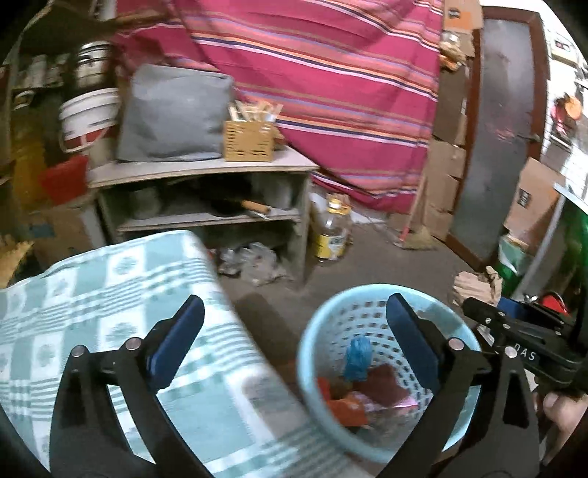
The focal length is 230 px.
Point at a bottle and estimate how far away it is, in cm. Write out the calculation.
Position in the image: (333, 228)
Edge pixels: (324, 262), (340, 199)
Apparent size = √((340 - 324)² + (262 - 199)²) = 65 px
Physical size ≈ 31.9 cm
Distance = focal length · physical size / apparent size = 230 · 31.9 / 65 = 112.9 cm
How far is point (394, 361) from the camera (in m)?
0.340
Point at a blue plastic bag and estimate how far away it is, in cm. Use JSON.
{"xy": [358, 356], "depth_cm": 30.2}
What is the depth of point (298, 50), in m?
0.776
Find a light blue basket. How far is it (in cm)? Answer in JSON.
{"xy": [356, 312], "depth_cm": 31.1}
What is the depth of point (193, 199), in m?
0.857
